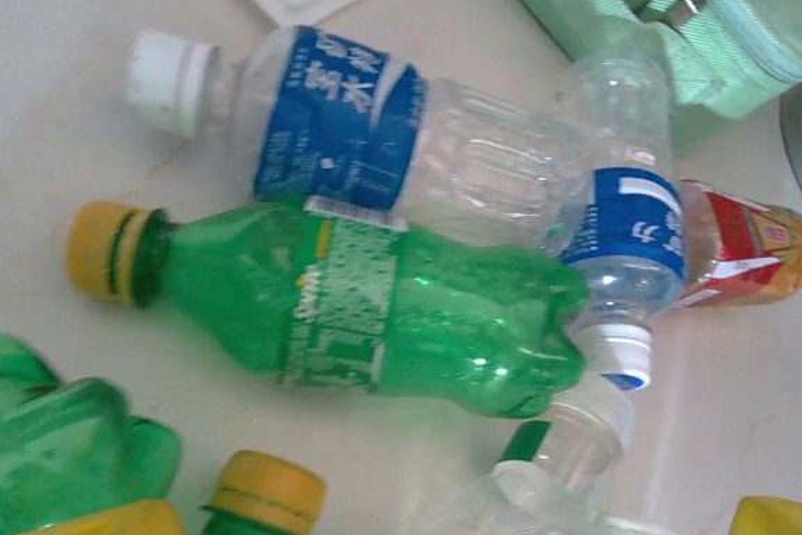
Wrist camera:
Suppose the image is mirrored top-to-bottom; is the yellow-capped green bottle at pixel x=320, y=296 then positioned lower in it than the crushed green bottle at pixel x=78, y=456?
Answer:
yes
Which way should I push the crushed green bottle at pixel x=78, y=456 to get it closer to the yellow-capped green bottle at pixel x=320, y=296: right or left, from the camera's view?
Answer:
right
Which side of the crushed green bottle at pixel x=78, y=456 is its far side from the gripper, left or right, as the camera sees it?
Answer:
left
